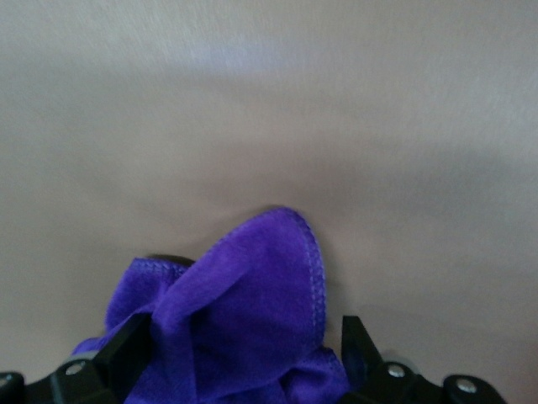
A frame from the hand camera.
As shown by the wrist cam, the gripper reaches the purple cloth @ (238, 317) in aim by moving up.
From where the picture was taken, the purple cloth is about 14 cm away.
